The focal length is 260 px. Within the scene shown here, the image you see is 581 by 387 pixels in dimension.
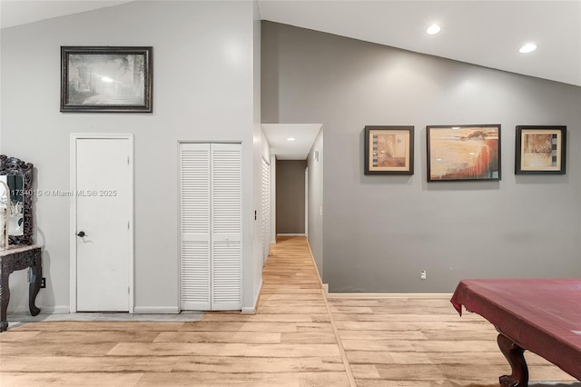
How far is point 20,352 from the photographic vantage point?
2.19m

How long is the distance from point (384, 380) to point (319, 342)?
62cm

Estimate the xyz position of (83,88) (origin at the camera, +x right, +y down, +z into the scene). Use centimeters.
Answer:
(-230, -117, 284)

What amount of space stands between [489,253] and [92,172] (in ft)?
16.4

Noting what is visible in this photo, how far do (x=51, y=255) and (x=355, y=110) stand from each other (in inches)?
157

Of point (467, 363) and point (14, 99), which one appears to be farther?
point (14, 99)

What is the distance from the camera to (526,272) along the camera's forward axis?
11.1 ft

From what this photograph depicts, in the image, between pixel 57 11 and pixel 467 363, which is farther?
pixel 57 11

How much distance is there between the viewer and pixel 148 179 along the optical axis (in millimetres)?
2854

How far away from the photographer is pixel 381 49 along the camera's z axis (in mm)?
3365

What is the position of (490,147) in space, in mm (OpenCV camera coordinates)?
(2618, -599, 3340)

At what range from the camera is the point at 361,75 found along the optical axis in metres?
3.38

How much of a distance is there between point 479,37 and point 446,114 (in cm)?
86

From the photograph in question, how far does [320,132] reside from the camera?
371 centimetres

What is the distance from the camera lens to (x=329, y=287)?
3398 mm

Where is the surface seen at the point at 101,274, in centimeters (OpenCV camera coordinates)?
(-211, 91, 285)

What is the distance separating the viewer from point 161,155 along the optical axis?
9.39ft

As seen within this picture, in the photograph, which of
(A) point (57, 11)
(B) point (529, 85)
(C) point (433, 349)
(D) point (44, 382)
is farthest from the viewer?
(B) point (529, 85)

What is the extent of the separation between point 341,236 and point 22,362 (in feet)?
10.7

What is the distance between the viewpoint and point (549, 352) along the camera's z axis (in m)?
1.24

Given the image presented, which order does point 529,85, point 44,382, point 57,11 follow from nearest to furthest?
point 44,382 < point 57,11 < point 529,85

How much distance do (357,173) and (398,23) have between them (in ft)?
5.90

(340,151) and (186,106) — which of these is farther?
(340,151)
